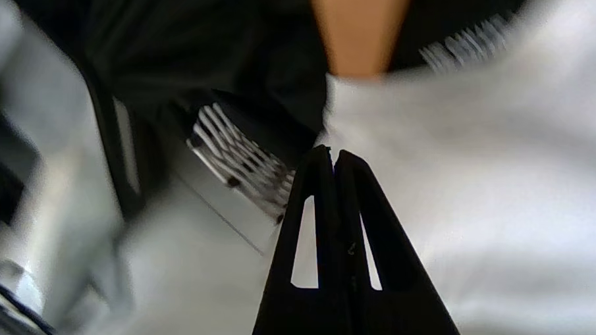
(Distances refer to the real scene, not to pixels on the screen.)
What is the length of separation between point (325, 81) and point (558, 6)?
11.6 cm

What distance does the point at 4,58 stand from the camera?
14.60 inches

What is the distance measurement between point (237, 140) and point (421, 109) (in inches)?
4.75

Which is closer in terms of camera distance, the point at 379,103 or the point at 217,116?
the point at 379,103

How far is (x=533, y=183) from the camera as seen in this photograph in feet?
0.647

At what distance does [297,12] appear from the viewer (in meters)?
0.219

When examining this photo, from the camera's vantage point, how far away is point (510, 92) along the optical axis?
20.5 centimetres

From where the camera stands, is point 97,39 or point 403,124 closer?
point 403,124

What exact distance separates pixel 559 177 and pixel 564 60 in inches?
2.18

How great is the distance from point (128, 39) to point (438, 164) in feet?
0.614

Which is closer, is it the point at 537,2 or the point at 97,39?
the point at 537,2

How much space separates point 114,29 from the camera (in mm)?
253

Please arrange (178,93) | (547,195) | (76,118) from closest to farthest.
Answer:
(547,195)
(178,93)
(76,118)

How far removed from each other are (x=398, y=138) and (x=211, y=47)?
0.360 feet

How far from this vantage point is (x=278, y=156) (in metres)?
0.271

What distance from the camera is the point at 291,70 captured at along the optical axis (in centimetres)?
23.3

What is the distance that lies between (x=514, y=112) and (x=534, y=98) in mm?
11

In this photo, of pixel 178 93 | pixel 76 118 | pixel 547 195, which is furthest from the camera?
pixel 76 118

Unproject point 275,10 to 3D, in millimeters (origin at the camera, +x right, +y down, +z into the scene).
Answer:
(-11, -80, 220)

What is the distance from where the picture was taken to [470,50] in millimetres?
216

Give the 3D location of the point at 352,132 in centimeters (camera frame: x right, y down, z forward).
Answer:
(2.8, -1.8, 21.8)

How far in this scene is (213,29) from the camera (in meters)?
0.230

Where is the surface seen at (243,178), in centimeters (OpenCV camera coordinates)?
(-3.6, 0.8, 29.3)
